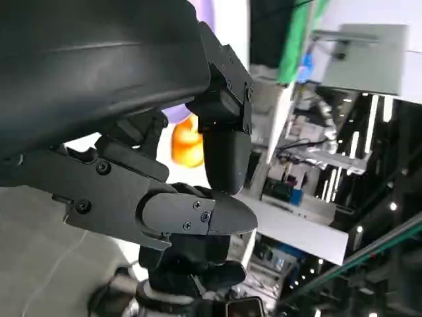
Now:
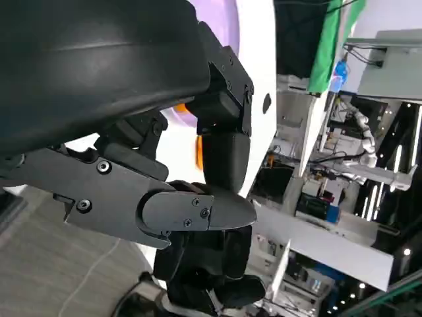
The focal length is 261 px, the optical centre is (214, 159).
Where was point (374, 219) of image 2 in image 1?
[333, 201]
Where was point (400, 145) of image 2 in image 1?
[357, 132]
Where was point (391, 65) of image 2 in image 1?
[353, 57]
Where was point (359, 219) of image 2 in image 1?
[319, 201]
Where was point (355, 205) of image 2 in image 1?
[316, 188]
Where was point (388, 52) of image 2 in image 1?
[350, 45]
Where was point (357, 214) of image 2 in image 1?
[317, 197]
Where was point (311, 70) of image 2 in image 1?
[280, 60]
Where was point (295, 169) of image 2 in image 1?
[262, 155]
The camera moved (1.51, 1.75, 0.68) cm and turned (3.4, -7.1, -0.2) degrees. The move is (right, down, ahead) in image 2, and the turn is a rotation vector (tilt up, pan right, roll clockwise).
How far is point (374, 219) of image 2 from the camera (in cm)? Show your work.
Match in image 1: (333, 201)
Lens distortion: small
Corrected for the turn = (333, 201) rotated by (-3.4, 7.1, 0.2) degrees = (376, 221)
Disparity in x = 376 - 374 = 2 px, too small to triangulate
Depth by eye ~ 437.2 cm
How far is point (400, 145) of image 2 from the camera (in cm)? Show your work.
Match in image 1: (357, 132)
Lens distortion: small
Corrected for the turn = (357, 132) rotated by (-3.4, 7.1, 0.2) degrees = (402, 147)
Disparity in x = 402 - 400 = 2 px, too small to triangulate
Depth by eye ~ 409.1 cm
